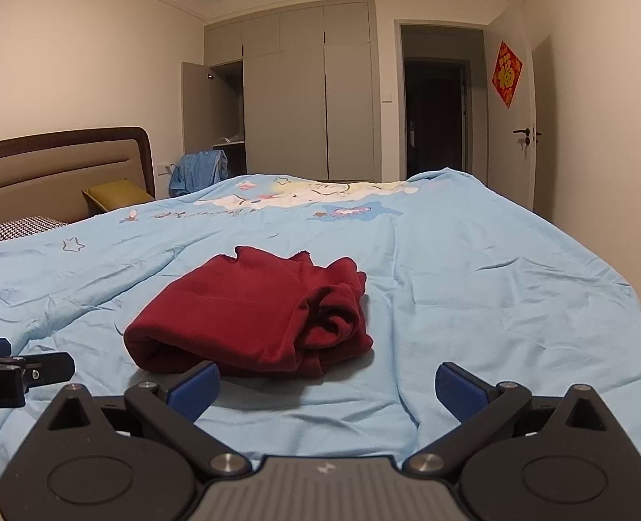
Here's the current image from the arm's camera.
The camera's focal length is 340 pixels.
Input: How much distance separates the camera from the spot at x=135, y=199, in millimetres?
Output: Around 1886 millimetres.
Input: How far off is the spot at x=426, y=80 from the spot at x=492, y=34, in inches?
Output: My estimate is 67.9 inches.
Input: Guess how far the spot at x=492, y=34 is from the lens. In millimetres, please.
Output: That's 2242 millimetres.
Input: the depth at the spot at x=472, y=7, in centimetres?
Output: Its depth is about 229.7 centimetres.
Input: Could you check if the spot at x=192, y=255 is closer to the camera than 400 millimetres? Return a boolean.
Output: False
